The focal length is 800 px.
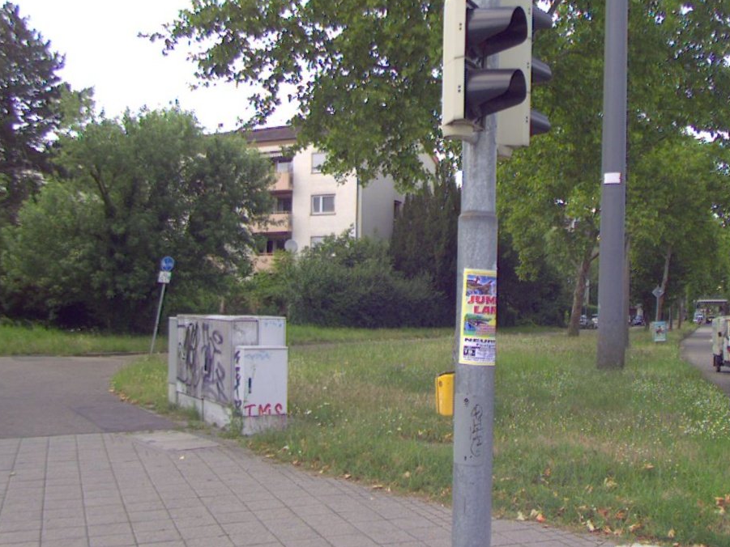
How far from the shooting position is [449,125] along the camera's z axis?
371cm

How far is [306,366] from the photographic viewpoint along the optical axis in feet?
58.9

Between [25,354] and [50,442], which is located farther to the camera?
[25,354]

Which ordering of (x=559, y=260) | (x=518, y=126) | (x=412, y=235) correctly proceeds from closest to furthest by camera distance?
(x=518, y=126) → (x=559, y=260) → (x=412, y=235)

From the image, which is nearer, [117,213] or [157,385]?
[157,385]

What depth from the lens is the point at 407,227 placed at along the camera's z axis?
53320 mm

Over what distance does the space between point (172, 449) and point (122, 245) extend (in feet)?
72.3

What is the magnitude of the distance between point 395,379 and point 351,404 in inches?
149

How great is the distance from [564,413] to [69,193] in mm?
21467

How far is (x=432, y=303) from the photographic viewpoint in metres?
49.2

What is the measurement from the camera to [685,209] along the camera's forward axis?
42763mm

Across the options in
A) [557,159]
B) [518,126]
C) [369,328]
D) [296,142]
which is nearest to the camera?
[518,126]

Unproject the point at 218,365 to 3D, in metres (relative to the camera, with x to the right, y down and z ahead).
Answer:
(-1.91, 1.16, 10.52)

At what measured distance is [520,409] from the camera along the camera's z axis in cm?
1075

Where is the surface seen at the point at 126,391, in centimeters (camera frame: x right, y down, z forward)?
(-407, 195, 1383)

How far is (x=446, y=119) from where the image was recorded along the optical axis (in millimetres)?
3688

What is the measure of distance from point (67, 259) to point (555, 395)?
20.4 m

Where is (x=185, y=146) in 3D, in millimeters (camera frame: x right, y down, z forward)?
(-7215, -4922, 33079)

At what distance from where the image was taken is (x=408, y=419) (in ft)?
31.5

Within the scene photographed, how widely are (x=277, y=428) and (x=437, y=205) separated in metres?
44.0

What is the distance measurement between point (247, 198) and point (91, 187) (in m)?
6.59

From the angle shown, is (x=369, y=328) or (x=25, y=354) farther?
(x=369, y=328)

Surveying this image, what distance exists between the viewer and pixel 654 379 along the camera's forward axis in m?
16.0
